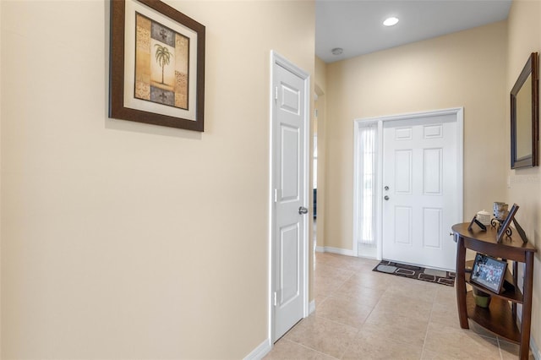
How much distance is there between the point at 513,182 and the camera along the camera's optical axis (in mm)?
2789

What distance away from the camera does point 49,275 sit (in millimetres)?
944

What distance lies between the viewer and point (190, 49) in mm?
1374

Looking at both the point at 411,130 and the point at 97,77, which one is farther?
the point at 411,130

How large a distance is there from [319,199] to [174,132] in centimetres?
349

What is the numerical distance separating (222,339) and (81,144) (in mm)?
1251

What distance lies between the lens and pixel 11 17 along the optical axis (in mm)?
846

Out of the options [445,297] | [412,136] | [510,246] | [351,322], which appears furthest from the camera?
[412,136]

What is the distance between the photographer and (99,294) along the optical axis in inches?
42.4

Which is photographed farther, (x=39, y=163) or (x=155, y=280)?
(x=155, y=280)

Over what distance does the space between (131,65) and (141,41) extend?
11 centimetres

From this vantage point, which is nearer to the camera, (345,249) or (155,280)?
(155,280)

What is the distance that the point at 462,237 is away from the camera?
86.7 inches

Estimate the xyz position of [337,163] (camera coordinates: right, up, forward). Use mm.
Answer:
(1043, 256, 4461)

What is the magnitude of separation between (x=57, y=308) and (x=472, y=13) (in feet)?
14.0

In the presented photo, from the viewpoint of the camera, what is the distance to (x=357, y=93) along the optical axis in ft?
13.9

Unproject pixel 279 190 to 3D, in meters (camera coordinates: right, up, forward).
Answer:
(0.06, -0.08, 2.10)

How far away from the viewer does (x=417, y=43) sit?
12.4 ft

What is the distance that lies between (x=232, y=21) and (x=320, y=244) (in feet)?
12.1

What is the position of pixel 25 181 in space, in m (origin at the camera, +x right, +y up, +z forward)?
(-0.75, 0.00, 0.88)

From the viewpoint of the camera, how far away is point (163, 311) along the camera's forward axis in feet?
4.28

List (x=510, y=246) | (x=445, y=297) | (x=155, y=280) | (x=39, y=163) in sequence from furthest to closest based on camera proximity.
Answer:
(x=445, y=297) > (x=510, y=246) > (x=155, y=280) > (x=39, y=163)

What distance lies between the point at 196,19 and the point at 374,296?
9.27 feet
